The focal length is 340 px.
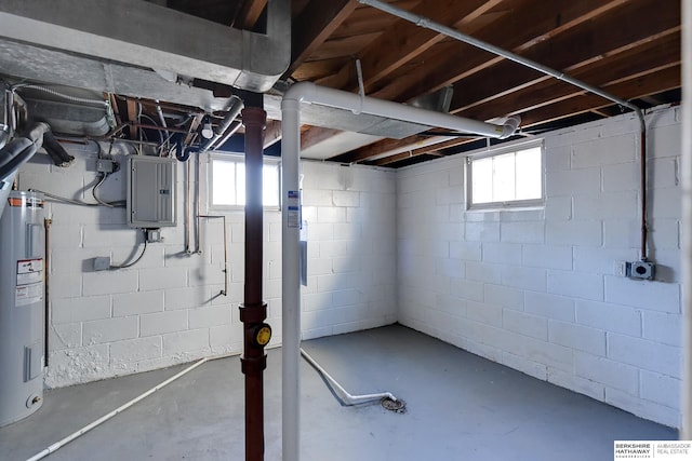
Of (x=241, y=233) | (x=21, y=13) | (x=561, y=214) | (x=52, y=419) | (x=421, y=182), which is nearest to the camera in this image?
(x=21, y=13)

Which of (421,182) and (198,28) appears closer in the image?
(198,28)

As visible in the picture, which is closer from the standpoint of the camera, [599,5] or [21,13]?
[21,13]

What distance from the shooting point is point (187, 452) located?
6.56ft

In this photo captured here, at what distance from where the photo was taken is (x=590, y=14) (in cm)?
139

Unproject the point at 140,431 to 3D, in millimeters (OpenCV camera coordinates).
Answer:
(-1314, 1282, 2195)

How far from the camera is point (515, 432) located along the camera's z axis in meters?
2.20

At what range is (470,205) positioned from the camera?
364cm

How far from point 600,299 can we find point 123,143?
4074 millimetres

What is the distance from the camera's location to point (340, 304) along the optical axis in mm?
4160

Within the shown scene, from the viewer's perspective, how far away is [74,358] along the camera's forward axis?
9.28ft

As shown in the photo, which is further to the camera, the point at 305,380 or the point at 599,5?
the point at 305,380

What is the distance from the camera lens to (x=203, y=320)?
335 cm

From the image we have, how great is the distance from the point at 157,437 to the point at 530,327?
297 cm

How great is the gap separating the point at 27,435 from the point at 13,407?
30 cm

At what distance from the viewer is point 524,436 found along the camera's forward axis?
7.07 feet

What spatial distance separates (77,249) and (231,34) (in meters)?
2.51

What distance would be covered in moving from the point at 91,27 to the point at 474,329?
3.66 metres

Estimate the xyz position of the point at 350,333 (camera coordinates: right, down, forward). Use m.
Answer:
(0.06, 1.25, 4.19)

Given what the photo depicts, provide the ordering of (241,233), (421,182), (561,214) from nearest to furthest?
(561,214) < (241,233) < (421,182)

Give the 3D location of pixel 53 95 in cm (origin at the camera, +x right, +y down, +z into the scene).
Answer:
(-181, -83, 212)

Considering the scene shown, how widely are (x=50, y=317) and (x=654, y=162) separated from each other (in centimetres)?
460

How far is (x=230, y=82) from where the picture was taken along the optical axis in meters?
1.47
